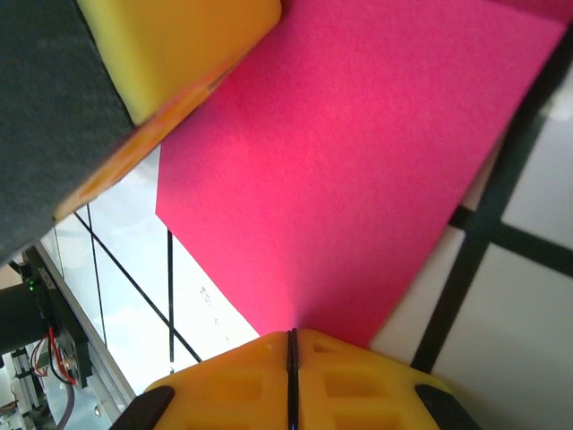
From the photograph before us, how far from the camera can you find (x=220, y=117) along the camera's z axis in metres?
0.097

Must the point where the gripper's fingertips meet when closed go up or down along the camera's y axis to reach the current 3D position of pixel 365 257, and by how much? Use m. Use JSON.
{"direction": "up", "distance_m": 0.026}

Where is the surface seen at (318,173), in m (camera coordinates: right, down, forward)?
(0.007, -0.010, 0.077)

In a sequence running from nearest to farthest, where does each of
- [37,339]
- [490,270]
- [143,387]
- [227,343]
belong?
[490,270]
[227,343]
[143,387]
[37,339]

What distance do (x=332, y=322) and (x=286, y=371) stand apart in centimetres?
2.0

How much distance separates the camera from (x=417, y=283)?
0.066m

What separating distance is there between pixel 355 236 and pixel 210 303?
73 millimetres

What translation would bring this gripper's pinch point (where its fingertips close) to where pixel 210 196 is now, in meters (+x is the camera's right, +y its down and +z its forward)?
(-0.025, -0.041, 0.017)

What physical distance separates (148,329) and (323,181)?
15.1 cm

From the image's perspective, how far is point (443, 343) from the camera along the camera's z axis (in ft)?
0.214

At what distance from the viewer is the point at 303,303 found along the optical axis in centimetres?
9.1

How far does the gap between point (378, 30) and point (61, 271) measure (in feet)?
1.175

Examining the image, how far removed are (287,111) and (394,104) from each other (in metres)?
0.026

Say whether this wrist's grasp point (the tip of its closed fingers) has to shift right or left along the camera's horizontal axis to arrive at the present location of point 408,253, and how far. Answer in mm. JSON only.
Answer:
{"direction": "right", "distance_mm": 21}

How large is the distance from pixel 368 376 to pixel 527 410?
0.086 ft

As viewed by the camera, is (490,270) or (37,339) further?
(37,339)

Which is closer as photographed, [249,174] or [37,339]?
[249,174]

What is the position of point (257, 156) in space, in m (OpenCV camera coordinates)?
(-0.007, -0.016, 0.090)

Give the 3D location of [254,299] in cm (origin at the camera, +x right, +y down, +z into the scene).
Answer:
(-0.9, 2.4, 10.6)

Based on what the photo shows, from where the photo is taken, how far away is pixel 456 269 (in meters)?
0.060

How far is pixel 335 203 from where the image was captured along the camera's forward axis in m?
0.076

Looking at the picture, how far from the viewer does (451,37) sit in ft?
0.172

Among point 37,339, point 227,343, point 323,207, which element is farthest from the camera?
point 37,339

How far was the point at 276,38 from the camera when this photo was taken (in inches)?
2.99

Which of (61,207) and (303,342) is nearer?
(61,207)

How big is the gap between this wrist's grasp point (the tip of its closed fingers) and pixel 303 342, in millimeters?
14

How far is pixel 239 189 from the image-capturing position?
9.9cm
